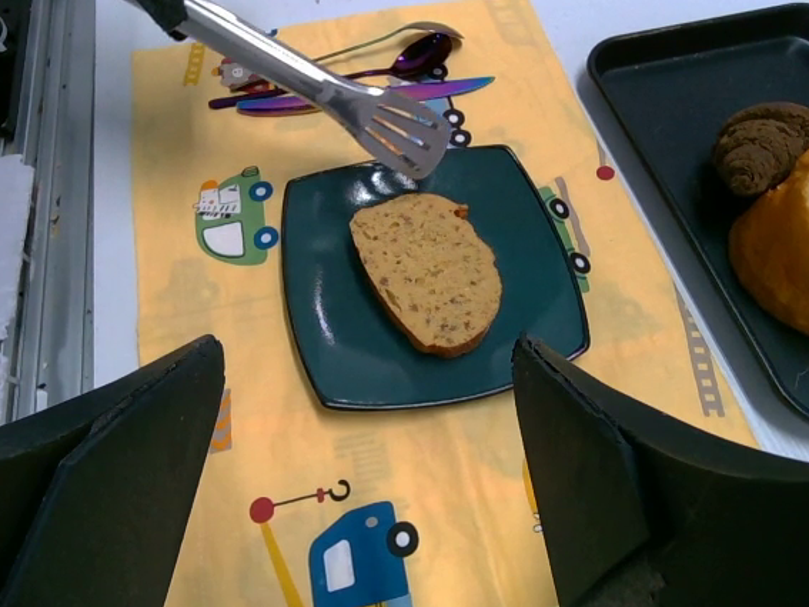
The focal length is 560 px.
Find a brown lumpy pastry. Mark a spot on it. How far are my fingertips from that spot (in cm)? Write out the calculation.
Where the fingertips would meet: at (367, 351), depth: about 14.9 cm
Brown lumpy pastry: at (759, 144), depth: about 36.9 cm
Forward = object depth - fingertip depth = 36.9 - 14.9 = 22.0 cm
Right of the fingertips: about 25.3 cm
Down from the fingertips: about -11.2 cm
Straight-line distance = sqrt(forward^2 + right^2 + down^2) = sqrt(22.0^2 + 25.3^2 + (-11.2)^2) = 35.3 cm
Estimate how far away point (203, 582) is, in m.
0.30
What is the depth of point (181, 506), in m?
0.12
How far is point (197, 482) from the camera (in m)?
0.13
